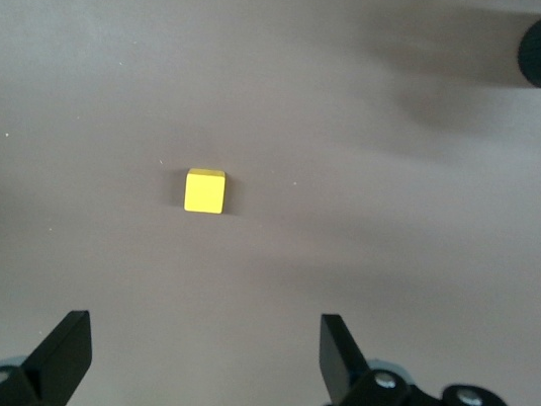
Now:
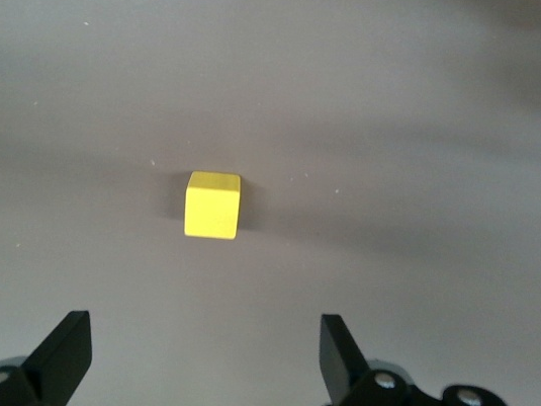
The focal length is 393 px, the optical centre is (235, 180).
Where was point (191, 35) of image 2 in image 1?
[192, 73]
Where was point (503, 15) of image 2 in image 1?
[395, 63]
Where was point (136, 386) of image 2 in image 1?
[136, 358]
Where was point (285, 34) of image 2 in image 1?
[255, 73]
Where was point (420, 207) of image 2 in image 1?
[355, 195]
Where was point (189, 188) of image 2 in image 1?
[189, 175]
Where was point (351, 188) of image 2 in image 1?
[305, 181]
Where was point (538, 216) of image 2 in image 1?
[438, 202]
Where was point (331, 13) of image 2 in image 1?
[285, 60]
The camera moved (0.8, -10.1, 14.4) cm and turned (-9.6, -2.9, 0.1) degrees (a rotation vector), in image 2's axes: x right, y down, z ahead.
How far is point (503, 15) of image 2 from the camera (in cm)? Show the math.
In image 1: (395, 63)
Lens distortion: small
With the camera's turn undone = (395, 63) rotated by (9.6, 2.9, -0.1) degrees = (431, -17)
Disparity in x = 431 − 503 = -72 px
Pixels from centre = 431 − 235 = 196 px
Depth = (focal length × move right − pixels from centre × move ahead) / disparity = (393 × 0.8 − 196 × 14.4) / (-72) = (314.4 − 2822.4) / (-72) = -2508 / (-72) = 34.8 cm
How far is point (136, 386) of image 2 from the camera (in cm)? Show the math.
In image 1: (136, 358)
Lens distortion: small
With the camera's turn undone = (136, 358) rotated by (9.6, 2.9, -0.1) degrees = (162, 282)
Disparity in y = 282 − 386 = -104 px
Pixels from centre = 282 − 180 = 102 px
Depth = (focal length × move down − pixels from centre × move ahead) / disparity = (393 × (-10.1) − 102 × 14.4) / (-104) = (-3969.3 − 1468.8) / (-104) = -5438.1 / (-104) = 52.3 cm
